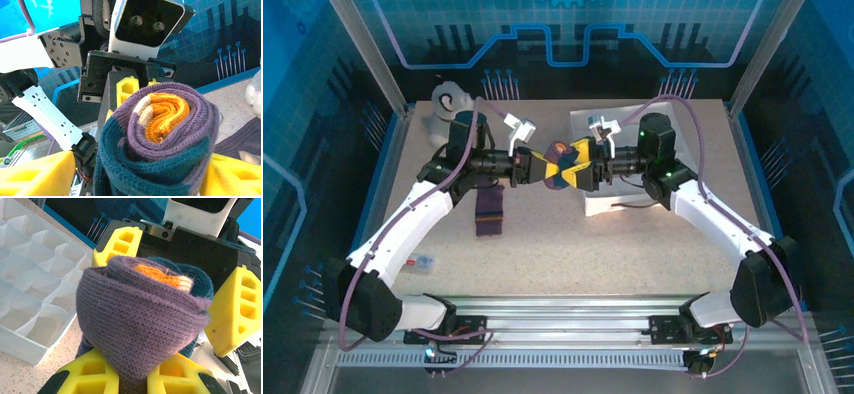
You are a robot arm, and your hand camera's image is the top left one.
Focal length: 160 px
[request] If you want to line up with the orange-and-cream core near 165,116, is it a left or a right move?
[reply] right
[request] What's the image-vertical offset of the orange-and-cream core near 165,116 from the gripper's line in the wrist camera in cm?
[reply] 3.2 cm up
